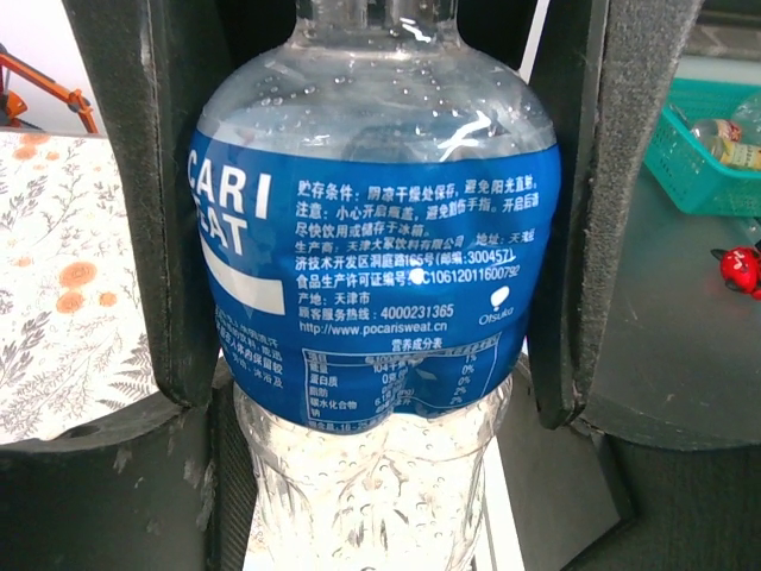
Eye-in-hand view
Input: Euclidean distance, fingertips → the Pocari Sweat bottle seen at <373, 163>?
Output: Approximately 3.9 inches
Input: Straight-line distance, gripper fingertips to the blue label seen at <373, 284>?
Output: Approximately 3.5 inches
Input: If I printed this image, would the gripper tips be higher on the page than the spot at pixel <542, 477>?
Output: Yes
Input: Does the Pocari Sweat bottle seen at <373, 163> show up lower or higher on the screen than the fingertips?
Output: Higher
